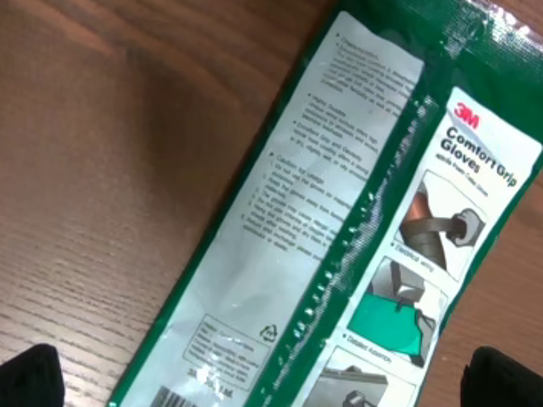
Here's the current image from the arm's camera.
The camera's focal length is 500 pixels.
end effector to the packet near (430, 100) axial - 169 millimeters
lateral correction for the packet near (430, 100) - right
